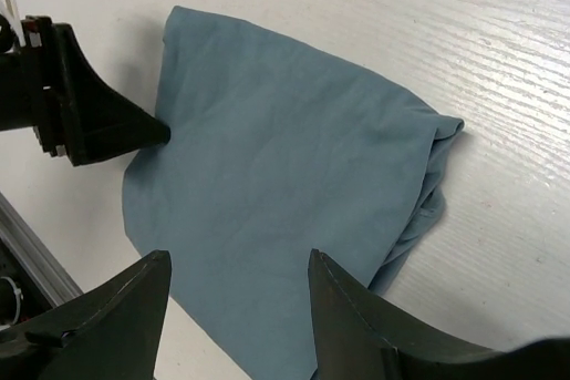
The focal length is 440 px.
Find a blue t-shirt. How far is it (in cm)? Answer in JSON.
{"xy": [268, 173], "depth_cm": 32.0}
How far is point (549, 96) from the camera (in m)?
0.230
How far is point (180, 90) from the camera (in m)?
0.367
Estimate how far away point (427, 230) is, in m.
0.271
